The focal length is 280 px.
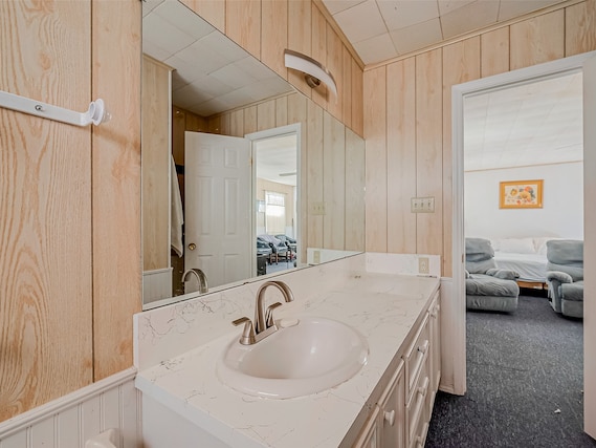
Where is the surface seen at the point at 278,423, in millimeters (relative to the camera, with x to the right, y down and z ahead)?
(-37, 389, 546)

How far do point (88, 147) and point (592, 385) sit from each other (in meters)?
2.45

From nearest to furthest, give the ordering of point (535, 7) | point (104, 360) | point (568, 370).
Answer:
point (104, 360) < point (535, 7) < point (568, 370)

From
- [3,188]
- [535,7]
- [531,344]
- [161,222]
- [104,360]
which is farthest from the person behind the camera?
[531,344]

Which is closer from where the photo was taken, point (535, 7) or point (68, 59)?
point (68, 59)

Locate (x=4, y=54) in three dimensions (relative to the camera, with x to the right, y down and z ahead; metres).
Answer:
(-0.58, -0.33, 0.58)

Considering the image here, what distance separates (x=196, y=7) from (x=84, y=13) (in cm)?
37

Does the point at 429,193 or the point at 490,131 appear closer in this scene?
the point at 429,193

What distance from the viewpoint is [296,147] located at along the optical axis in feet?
4.93

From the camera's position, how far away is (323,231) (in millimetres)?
1708

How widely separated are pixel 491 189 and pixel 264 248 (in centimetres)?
647

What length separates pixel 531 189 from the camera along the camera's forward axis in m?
5.51

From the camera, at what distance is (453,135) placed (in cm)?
182

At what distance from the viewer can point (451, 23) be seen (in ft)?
5.46

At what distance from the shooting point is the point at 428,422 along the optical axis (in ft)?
4.92

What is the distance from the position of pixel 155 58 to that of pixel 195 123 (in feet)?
0.68

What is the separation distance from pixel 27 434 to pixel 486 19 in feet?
8.50

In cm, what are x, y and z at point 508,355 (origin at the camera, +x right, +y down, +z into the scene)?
(187, 116, 238)

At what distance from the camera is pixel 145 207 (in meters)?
0.80

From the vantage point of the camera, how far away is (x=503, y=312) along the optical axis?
3454 millimetres

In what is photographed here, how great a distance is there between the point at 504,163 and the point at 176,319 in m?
6.63

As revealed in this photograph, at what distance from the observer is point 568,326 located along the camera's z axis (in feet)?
9.82

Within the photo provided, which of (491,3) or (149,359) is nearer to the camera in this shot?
(149,359)
